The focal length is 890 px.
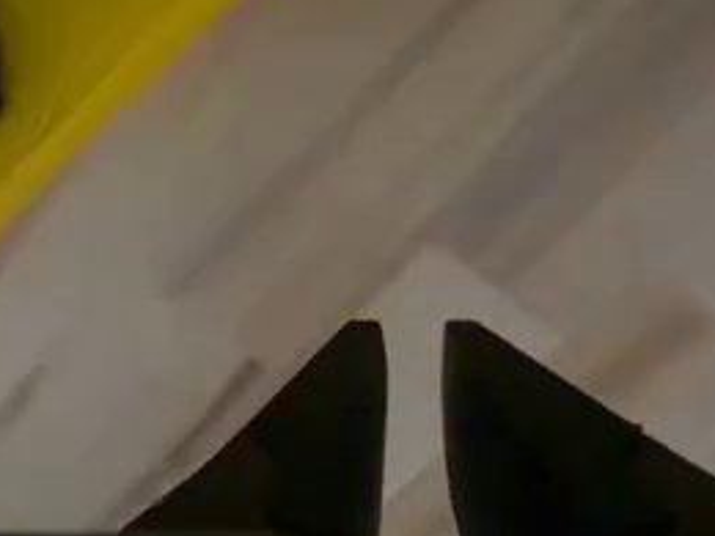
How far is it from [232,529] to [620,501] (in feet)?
0.09

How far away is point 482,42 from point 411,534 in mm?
131

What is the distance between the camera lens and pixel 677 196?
18.9cm

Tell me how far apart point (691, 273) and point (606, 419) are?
0.428 ft

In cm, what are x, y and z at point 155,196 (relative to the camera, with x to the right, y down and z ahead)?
(-4.4, -1.6, 19.2)

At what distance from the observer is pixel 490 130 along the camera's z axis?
18.3 centimetres

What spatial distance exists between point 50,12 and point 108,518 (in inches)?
5.27

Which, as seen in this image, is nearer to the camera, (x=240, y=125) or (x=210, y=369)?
(x=240, y=125)

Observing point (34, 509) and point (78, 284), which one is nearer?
point (78, 284)

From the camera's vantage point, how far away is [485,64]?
0.577ft

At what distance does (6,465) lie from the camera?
0.23m

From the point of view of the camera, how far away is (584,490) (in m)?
0.07

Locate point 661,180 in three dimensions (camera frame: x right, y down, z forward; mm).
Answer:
(64, -19, 187)

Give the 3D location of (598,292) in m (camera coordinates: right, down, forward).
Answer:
(0.054, 0.005, 0.201)

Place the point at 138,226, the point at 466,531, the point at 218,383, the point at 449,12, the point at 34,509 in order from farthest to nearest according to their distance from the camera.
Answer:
the point at 34,509 → the point at 218,383 → the point at 138,226 → the point at 449,12 → the point at 466,531

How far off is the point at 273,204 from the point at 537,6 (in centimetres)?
6.8

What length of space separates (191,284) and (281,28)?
63mm

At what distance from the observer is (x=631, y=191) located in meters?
0.19

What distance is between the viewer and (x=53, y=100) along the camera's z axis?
181mm

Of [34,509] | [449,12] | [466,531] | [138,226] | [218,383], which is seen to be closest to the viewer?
[466,531]

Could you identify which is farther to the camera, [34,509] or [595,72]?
[34,509]

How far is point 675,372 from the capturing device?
0.692 ft

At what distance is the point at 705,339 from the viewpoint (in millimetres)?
206
